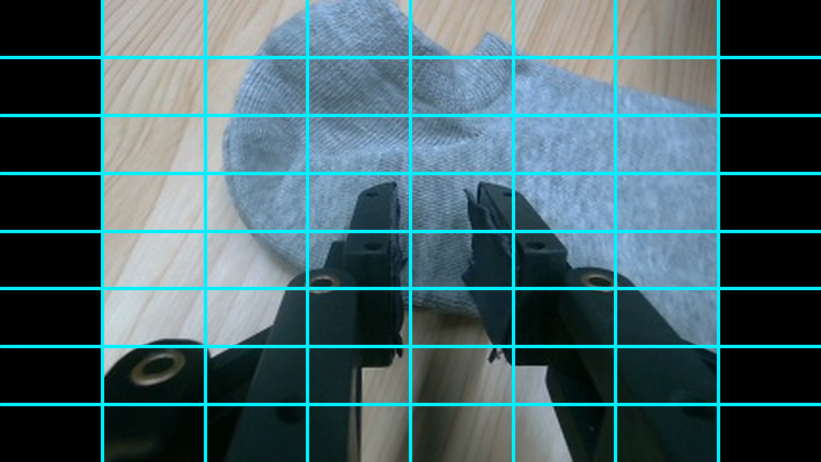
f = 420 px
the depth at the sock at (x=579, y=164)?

roughly 11.1 cm

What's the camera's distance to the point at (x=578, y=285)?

roughly 6.8 cm

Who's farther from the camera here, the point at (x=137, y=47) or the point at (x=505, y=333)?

the point at (x=137, y=47)

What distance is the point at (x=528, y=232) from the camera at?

roughly 7.8 cm

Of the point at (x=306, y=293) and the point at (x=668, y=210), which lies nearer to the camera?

the point at (x=306, y=293)

